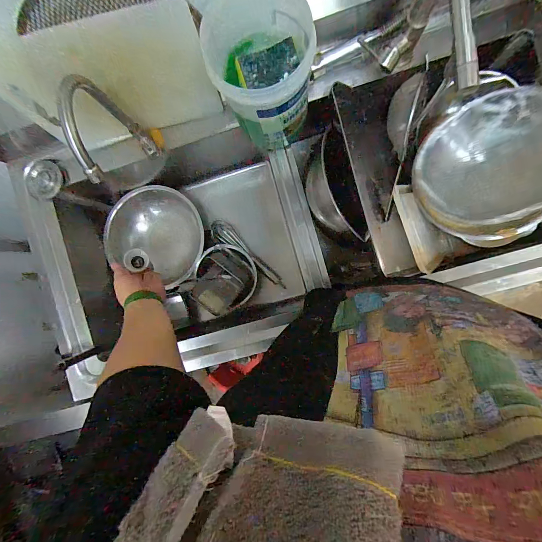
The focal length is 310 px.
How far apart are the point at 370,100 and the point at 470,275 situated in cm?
41.6

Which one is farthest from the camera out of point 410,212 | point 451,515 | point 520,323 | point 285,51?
point 410,212

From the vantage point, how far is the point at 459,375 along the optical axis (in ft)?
0.725

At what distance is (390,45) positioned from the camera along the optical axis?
558 millimetres

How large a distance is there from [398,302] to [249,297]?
55.7 cm

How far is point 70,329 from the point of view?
70.6 cm

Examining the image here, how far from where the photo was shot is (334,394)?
245 mm

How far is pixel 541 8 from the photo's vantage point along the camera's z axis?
0.566 meters

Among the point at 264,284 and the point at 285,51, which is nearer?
the point at 285,51

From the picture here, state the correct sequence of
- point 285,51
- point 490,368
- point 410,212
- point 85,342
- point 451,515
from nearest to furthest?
point 451,515
point 490,368
point 285,51
point 410,212
point 85,342

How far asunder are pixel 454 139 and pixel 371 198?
0.178 metres

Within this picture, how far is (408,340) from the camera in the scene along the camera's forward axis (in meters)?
0.273

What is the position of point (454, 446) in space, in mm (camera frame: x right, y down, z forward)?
(115, 110, 193)

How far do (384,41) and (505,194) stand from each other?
1.147ft

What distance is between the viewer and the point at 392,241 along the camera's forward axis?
64.4 centimetres

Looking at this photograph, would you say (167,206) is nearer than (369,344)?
No

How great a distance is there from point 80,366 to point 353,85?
0.833 m

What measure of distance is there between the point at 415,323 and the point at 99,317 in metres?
0.718

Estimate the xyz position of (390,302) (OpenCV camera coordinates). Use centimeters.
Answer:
(12.5, 3.3, 32.3)

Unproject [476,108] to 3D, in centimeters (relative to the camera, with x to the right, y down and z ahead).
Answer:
(35.0, -27.6, 52.8)

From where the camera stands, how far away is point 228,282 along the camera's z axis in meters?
0.824

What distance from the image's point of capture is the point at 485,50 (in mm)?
626

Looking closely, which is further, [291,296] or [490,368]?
[291,296]
